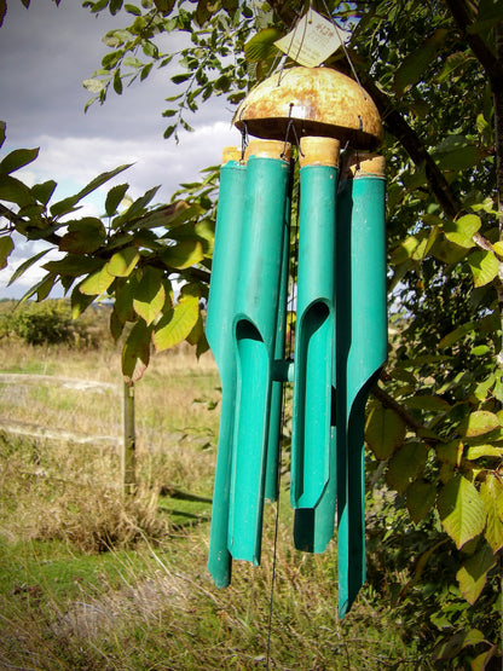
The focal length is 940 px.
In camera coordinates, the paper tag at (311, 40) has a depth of 33.7 in.
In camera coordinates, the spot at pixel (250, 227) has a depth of 31.5 in.
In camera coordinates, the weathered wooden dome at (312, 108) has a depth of 32.0 in.
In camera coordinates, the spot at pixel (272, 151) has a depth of 31.7 in.
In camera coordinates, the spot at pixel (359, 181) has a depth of 32.8 in.
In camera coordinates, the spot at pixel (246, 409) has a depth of 30.6 in.
